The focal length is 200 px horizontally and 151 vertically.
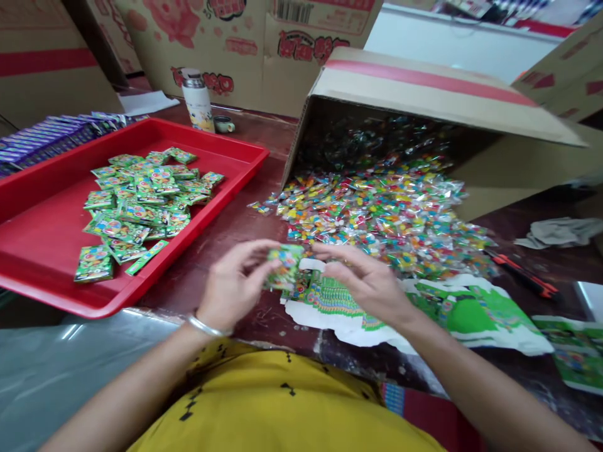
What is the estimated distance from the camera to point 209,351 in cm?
32.6

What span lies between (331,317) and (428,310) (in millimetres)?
179

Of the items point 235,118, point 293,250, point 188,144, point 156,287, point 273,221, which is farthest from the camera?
point 235,118

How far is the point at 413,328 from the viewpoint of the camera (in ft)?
0.768

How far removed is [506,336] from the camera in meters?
0.381

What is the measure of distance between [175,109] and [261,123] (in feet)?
1.074

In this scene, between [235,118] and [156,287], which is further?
[235,118]

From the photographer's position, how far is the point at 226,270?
0.702 feet

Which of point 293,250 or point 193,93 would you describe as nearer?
point 293,250

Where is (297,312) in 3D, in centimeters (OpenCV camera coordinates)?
(-0.9, 19.9, 34.4)

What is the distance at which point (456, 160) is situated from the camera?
1.620 ft

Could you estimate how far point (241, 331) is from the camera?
31.5 cm

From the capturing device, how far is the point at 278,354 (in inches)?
11.09

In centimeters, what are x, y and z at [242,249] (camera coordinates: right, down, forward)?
(-7.2, 3.7, 23.0)

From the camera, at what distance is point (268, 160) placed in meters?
0.585

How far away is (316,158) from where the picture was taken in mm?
604

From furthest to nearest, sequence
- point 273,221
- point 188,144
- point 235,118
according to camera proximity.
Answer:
point 235,118 > point 188,144 > point 273,221

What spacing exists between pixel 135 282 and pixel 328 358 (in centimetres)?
33.0

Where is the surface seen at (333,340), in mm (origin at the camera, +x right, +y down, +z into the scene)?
(51, 254, 340)

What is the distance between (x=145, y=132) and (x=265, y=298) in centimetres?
62.6

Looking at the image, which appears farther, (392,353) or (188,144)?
(188,144)

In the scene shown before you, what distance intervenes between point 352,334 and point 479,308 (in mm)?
252

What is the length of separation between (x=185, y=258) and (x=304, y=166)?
0.428 meters
